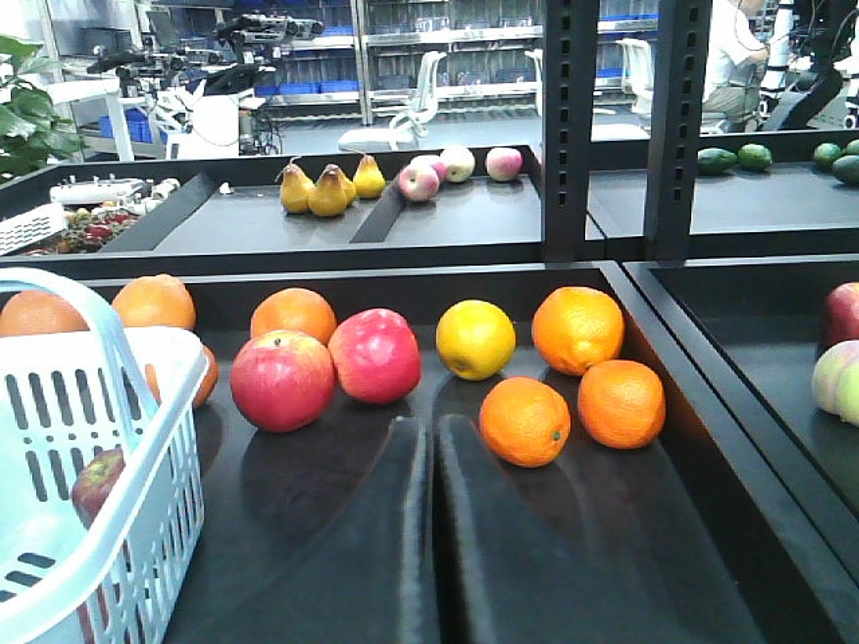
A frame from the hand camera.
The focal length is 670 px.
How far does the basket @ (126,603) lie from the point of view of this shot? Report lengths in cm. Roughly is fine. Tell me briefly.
35 centimetres or so.
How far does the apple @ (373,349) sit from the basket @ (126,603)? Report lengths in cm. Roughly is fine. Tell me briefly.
Straight line: 31 centimetres.
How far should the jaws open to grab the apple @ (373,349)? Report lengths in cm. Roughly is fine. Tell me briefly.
About 8 centimetres, judging by the image.
